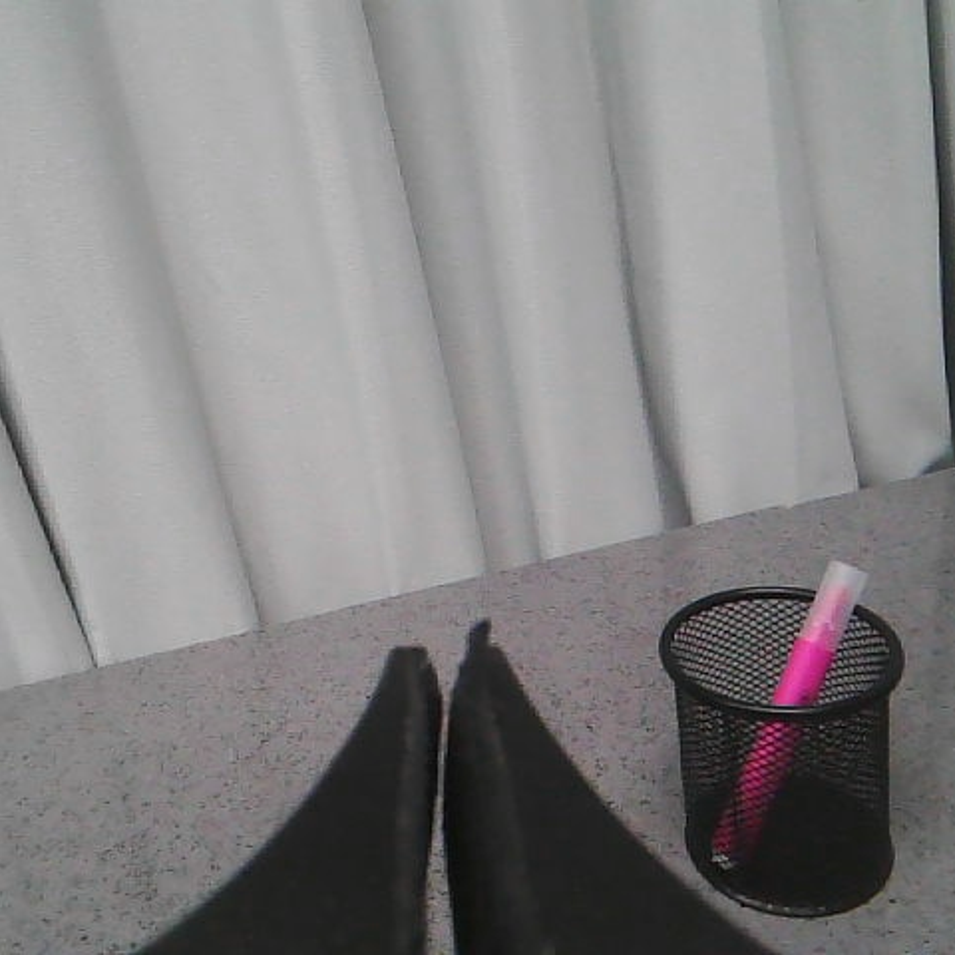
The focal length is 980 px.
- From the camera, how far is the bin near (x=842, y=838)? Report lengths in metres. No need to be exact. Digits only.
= 0.37
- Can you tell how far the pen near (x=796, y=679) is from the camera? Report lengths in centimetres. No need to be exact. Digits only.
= 39
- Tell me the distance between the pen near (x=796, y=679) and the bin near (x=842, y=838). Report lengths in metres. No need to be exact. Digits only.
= 0.06
